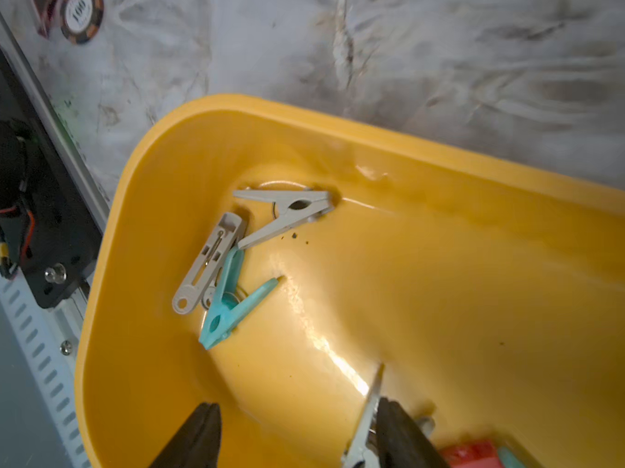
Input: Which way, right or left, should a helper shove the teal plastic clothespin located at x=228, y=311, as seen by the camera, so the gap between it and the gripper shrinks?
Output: right
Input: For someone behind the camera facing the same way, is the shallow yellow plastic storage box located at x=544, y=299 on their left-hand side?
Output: no
